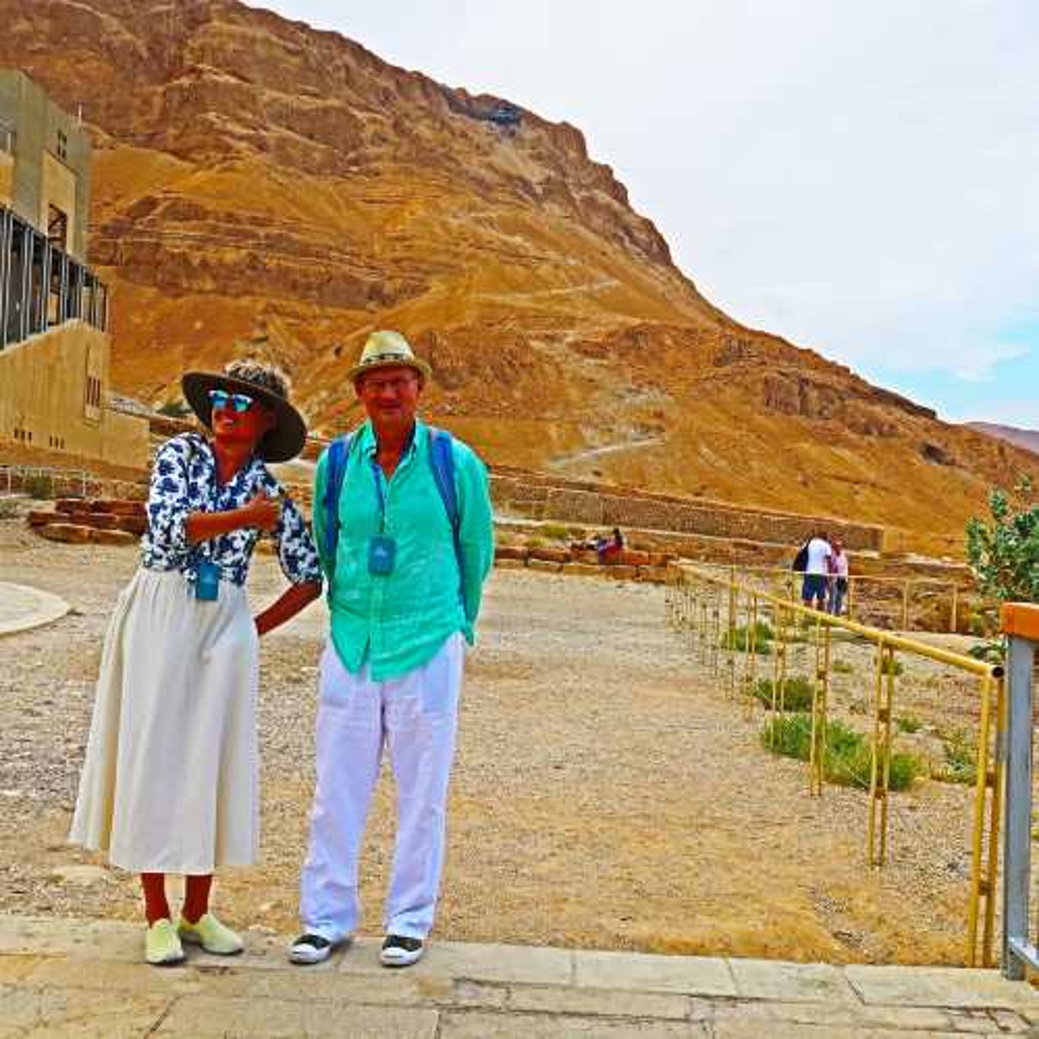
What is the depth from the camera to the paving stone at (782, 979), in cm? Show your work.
Edges: (733, 978), (849, 987)
Actual size across the view ≈ 32.2 cm
Apparent size = √((849 - 733)² + (987 - 978)²) = 116 px
Focal length ≈ 1200 px
Depth = focal length · actual size / apparent size = 1200 · 32.2 / 116 = 333.1 cm
